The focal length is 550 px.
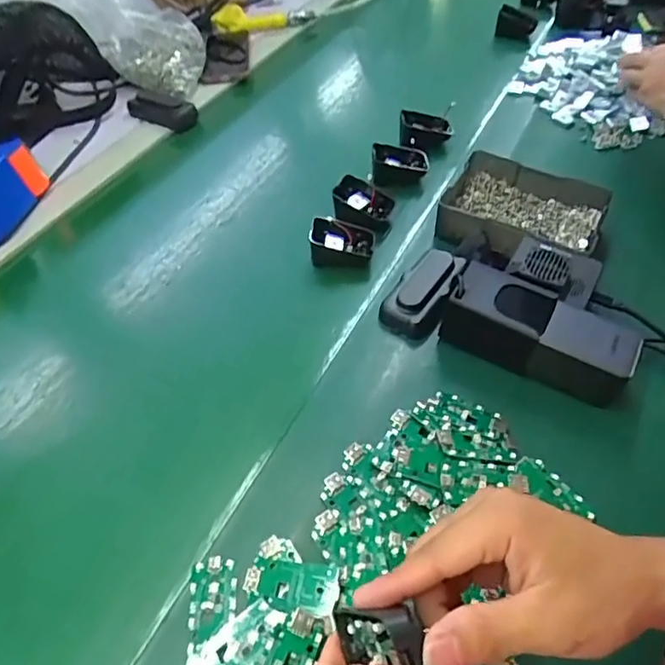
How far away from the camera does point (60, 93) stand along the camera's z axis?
0.865 metres

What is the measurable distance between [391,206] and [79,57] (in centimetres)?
55.1

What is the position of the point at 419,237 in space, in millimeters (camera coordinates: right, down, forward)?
(95, -105, 600)

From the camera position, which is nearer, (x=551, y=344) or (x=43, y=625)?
(x=551, y=344)

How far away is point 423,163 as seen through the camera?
67.9cm

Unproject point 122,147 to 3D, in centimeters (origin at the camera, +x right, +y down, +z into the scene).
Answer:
(-30.0, -26.4, 78.5)

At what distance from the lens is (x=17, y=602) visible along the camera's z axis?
619 millimetres

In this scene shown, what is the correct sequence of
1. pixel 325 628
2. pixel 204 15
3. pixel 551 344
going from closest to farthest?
pixel 325 628 → pixel 551 344 → pixel 204 15

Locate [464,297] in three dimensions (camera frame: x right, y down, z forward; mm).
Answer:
(112, -30, 465)

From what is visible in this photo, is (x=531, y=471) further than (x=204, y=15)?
No

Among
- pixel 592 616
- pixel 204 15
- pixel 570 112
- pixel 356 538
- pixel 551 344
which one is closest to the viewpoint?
pixel 592 616

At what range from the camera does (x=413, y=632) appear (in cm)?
23.9

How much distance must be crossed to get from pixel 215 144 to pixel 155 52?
0.563 ft

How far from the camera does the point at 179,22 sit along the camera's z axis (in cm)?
87.0

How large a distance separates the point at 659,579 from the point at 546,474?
6.76 inches

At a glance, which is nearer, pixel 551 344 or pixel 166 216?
pixel 551 344

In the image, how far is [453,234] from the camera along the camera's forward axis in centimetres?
58.0

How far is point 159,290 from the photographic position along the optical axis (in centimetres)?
60.2

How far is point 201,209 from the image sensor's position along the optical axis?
674 millimetres

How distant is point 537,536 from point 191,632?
24.4 cm

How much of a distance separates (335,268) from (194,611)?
1.134ft

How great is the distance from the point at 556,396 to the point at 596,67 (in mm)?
596

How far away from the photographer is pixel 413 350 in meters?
0.510
